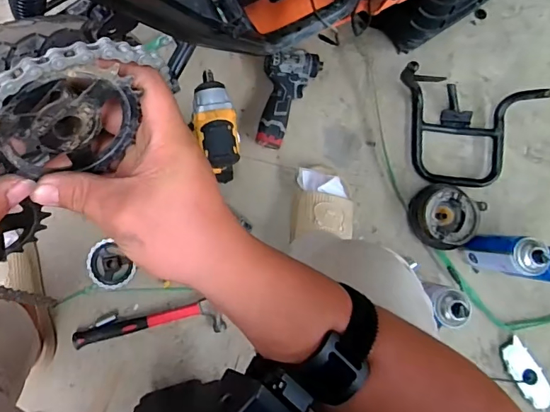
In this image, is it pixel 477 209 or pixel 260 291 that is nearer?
pixel 260 291

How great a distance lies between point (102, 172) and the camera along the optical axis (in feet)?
0.857

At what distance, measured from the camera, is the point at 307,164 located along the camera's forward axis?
2.950 ft

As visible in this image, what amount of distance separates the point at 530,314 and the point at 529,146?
0.316 meters

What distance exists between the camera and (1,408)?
38.1cm

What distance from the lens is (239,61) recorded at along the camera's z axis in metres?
0.879

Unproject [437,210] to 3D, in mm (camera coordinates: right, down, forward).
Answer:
(297, 3, 904)

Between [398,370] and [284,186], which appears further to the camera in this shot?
[284,186]

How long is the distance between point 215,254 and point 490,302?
0.815 m

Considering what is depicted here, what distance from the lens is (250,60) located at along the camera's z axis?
2.904 feet

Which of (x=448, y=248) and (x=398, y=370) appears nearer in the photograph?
(x=398, y=370)

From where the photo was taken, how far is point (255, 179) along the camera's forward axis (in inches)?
34.79

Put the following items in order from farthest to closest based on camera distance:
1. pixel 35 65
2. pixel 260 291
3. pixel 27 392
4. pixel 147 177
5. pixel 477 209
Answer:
pixel 477 209
pixel 27 392
pixel 260 291
pixel 147 177
pixel 35 65

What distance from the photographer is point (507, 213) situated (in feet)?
3.078

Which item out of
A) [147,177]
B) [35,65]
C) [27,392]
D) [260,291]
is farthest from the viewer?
[27,392]

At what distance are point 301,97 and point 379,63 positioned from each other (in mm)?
176

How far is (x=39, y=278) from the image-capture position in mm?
764

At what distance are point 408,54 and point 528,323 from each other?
55.4cm

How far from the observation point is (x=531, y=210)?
0.948m

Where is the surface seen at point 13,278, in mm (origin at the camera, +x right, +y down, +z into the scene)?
(-442, 124, 703)

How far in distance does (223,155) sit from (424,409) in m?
0.412

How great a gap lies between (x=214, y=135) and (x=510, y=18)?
0.713 m

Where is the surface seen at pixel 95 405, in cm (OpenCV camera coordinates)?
(-32.6, 35.8, 79.6)
